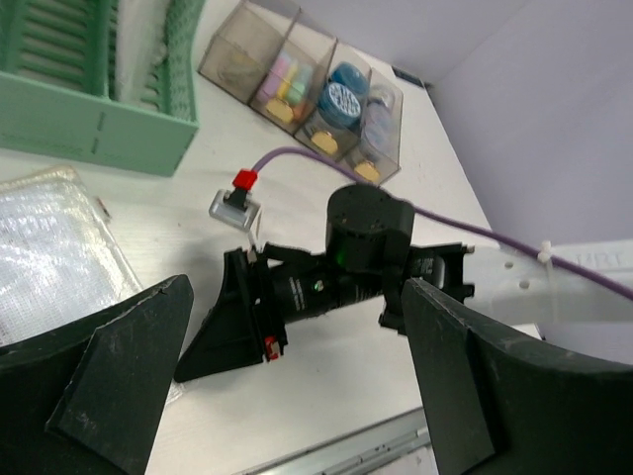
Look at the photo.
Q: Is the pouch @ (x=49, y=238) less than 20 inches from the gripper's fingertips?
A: Yes.
